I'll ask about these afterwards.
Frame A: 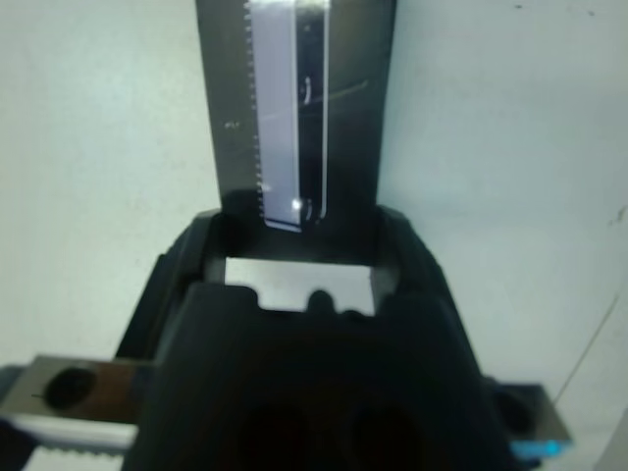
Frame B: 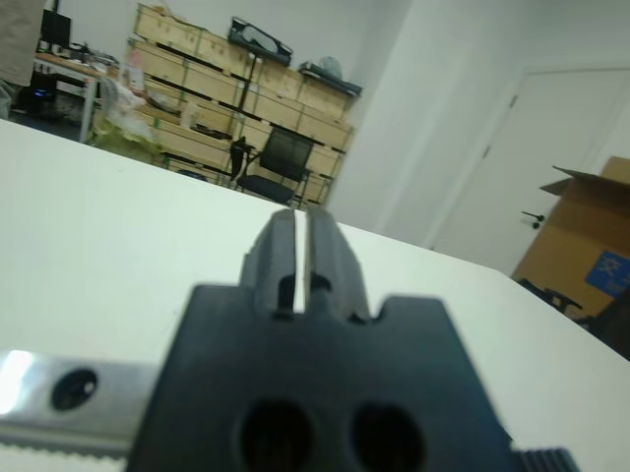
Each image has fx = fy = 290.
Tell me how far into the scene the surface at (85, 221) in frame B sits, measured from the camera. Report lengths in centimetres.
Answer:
I'd estimate 32.0 cm.
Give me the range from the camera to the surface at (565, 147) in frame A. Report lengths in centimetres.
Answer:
It's 13.8 cm away.
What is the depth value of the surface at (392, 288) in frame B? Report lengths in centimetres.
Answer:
The camera is 43.9 cm from the surface at (392, 288) in frame B.
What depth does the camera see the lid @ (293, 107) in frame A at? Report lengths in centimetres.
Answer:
Close to 9.3 cm.
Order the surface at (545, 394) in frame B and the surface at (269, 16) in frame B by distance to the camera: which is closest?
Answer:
I'd say the surface at (545, 394) in frame B.
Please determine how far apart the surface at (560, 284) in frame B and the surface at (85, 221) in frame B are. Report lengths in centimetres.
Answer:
Just about 189.0 cm.
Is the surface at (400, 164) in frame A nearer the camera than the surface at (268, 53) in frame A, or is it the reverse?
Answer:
The surface at (268, 53) in frame A is closer to the camera.
